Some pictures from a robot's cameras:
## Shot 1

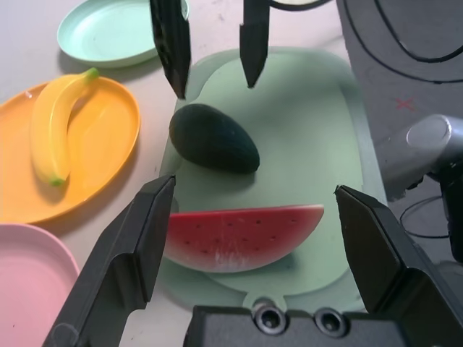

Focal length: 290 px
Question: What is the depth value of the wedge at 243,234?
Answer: 17.6 cm

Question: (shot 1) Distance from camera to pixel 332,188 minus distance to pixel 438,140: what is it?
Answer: -19.2 cm

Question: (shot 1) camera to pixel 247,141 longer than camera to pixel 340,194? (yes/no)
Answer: yes

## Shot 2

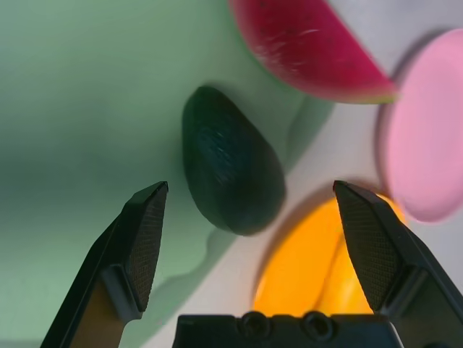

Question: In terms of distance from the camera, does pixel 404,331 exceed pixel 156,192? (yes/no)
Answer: no

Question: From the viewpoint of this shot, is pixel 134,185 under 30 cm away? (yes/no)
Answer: yes

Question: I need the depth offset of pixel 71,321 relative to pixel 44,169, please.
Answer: -7.8 cm

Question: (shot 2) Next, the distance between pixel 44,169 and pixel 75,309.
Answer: 10.0 cm

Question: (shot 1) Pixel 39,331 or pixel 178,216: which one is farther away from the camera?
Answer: pixel 39,331

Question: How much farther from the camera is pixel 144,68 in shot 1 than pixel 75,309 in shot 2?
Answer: 29.9 cm

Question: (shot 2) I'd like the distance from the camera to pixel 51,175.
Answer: 14.4 cm

